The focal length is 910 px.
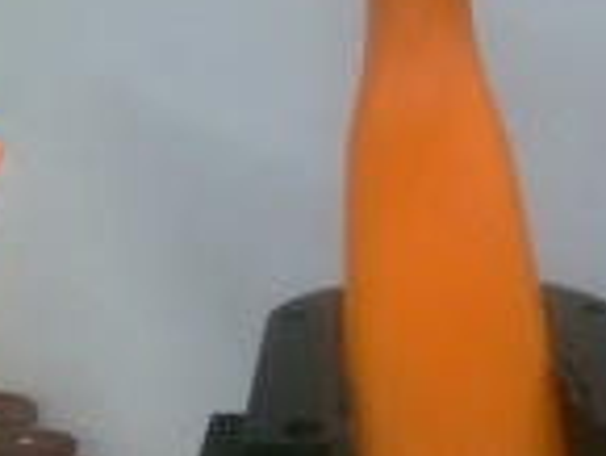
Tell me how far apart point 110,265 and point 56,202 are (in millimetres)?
23

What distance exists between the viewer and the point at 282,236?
0.642 ft

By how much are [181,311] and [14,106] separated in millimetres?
78

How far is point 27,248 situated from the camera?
0.634 ft

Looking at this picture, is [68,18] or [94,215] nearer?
[94,215]

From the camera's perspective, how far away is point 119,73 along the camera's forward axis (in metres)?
0.23

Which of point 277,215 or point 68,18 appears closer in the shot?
point 277,215

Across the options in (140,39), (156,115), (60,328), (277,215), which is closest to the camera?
(60,328)

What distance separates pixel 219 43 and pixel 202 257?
0.07 m

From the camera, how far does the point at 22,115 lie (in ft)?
0.73

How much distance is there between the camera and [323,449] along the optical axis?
76 millimetres

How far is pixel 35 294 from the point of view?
0.18 metres

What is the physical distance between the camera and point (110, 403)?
16.7cm

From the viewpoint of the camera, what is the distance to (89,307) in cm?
18.2

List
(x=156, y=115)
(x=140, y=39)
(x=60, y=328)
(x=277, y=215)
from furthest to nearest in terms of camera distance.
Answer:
(x=140, y=39)
(x=156, y=115)
(x=277, y=215)
(x=60, y=328)

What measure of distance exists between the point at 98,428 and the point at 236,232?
0.05 metres

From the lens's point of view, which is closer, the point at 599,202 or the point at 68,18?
the point at 599,202

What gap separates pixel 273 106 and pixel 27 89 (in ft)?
0.20

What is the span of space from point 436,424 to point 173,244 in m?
0.12

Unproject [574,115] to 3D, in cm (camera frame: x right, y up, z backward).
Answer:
(6.7, 2.8, -22.4)

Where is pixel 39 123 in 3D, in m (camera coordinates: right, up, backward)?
(-0.062, 0.024, -0.221)

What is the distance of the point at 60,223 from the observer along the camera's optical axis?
7.81 inches

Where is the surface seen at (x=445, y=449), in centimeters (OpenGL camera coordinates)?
(1.3, -2.1, -8.2)
